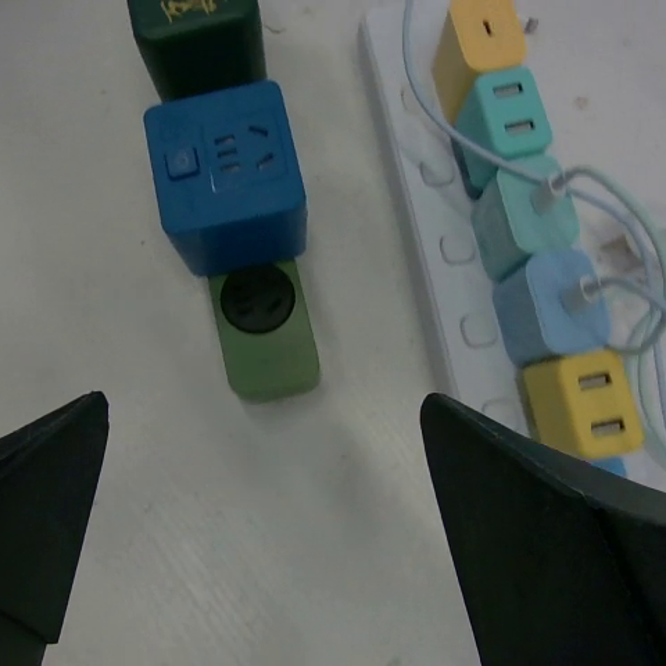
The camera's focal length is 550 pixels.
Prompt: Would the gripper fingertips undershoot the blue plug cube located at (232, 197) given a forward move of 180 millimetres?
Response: No.

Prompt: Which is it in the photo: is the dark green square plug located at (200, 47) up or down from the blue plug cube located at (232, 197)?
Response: Up.

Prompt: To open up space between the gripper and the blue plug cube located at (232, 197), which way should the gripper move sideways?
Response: Right.

